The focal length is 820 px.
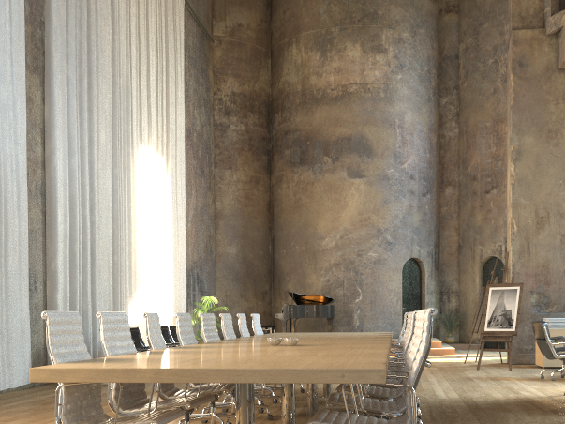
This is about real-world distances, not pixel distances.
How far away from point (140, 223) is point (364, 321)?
876 cm

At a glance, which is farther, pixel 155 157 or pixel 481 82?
pixel 481 82

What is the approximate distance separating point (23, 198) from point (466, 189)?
51.7ft

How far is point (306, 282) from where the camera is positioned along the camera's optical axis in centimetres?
2351

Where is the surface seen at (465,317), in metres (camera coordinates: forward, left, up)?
(23.97, -5.35, -3.07)

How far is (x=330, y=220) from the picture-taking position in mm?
23366

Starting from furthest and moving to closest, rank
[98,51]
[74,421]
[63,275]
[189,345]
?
[98,51], [63,275], [189,345], [74,421]

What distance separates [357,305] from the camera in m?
22.9

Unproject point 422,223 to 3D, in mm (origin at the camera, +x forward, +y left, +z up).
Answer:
(23838, -3989, -354)

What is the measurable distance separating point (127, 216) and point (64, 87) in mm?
3388

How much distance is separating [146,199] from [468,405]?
383 inches

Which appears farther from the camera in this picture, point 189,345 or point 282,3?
point 282,3

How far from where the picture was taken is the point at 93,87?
1407cm

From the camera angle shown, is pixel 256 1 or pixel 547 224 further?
pixel 256 1

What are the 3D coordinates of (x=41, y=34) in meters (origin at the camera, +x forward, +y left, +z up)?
(12.66, 3.55, 2.58)

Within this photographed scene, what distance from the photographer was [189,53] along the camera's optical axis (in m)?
21.8

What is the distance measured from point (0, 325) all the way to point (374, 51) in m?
15.9

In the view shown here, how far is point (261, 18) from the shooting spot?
2577 cm

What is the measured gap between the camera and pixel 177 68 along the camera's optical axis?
19758mm

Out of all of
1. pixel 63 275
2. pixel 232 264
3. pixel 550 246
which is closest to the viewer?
pixel 63 275

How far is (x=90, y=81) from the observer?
1406cm

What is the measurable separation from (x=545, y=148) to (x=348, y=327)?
334 inches

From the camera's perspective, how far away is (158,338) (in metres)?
5.99
